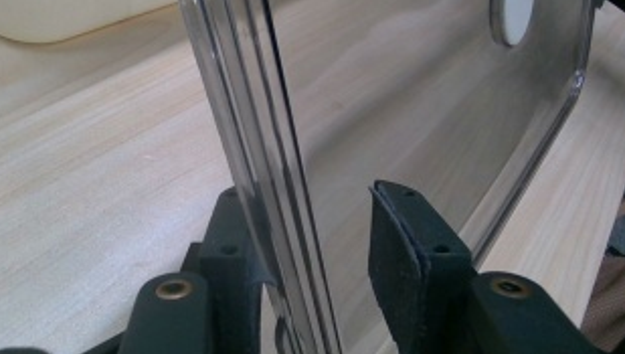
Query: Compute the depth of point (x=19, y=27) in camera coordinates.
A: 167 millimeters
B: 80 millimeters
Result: A: 167 millimeters
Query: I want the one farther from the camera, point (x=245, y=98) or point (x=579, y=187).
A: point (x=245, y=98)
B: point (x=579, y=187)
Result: B: point (x=579, y=187)
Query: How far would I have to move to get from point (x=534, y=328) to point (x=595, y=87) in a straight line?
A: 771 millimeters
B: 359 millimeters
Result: B: 359 millimeters
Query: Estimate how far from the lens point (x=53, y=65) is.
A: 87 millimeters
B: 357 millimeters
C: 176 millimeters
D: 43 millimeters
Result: C: 176 millimeters
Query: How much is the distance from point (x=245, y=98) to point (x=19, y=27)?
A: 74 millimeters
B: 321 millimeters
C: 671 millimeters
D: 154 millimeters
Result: D: 154 millimeters
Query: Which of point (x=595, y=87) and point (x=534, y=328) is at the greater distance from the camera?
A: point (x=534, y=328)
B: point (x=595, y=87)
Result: B: point (x=595, y=87)
